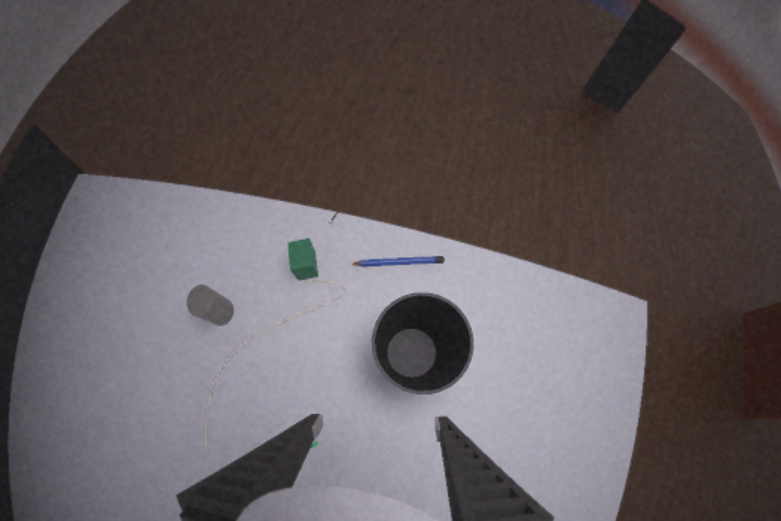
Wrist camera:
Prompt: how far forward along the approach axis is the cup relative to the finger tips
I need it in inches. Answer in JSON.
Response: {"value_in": 8.3}

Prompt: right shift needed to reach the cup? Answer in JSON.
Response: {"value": true}

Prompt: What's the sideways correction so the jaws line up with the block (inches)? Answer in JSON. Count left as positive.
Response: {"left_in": 3.9}

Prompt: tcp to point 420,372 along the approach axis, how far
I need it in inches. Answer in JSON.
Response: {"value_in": 7.9}

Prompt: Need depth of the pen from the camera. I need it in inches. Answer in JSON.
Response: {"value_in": 15.2}

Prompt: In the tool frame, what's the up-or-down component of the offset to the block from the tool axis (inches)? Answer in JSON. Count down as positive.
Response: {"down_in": -3.5}

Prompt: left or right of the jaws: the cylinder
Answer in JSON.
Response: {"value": "left"}

